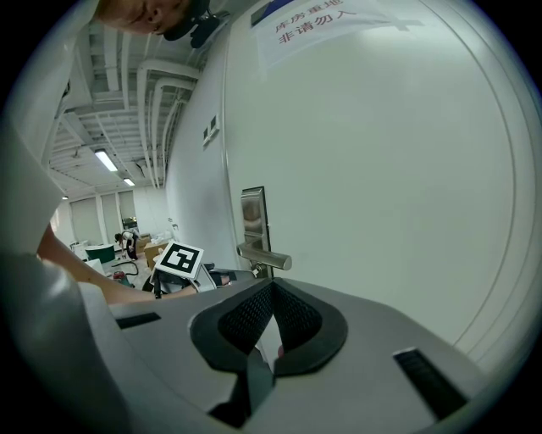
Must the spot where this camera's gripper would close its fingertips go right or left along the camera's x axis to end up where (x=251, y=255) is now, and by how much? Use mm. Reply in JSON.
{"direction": "left", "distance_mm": 31}

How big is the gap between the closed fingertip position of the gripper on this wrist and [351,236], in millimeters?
137

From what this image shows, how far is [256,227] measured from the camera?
28.1 centimetres

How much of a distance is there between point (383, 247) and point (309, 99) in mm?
252

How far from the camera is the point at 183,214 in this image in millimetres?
1426

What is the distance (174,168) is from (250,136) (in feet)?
6.259

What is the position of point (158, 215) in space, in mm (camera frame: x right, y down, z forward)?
(-3975, 37, 3577)

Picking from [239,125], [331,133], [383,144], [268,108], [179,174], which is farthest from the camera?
[179,174]

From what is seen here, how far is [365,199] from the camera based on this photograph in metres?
0.147

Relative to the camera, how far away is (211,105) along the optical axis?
0.510 metres

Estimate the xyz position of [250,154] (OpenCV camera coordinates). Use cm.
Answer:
(-5.1, -13.6, 27.1)

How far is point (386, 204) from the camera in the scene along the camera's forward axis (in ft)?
0.430

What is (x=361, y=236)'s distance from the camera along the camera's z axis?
0.158 m

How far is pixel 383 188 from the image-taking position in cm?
13.1

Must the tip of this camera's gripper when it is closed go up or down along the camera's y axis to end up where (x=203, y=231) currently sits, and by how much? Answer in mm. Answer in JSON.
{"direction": "down", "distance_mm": 70}

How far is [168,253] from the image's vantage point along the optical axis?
0.172 m

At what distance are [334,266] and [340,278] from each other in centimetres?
2.4

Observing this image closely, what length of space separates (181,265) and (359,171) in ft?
0.962

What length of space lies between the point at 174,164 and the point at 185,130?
85.4cm

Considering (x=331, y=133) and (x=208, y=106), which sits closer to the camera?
(x=331, y=133)

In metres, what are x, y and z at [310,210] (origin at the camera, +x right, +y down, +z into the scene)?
(0.062, -0.007, 0.203)

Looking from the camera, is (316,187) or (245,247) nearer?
(316,187)

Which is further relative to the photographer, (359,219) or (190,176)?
(190,176)

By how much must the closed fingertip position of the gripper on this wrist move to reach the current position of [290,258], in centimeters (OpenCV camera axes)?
(3.4, 1.5, 8.2)

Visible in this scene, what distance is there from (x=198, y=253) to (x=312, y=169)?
0.239 m

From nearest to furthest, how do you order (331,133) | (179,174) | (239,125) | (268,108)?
(331,133) < (268,108) < (239,125) < (179,174)

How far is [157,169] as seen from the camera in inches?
101.59
